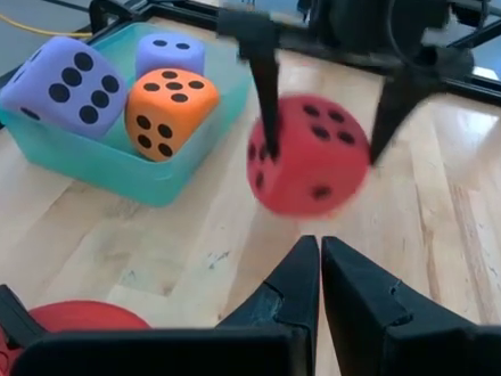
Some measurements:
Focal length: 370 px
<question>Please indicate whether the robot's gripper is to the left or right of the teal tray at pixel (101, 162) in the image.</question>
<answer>right</answer>
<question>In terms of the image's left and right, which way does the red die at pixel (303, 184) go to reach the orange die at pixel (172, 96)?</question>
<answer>left</answer>
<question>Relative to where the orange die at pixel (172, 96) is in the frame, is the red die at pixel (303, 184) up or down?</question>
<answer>down</answer>
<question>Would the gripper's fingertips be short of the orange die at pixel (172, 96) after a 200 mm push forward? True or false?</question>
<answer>true</answer>
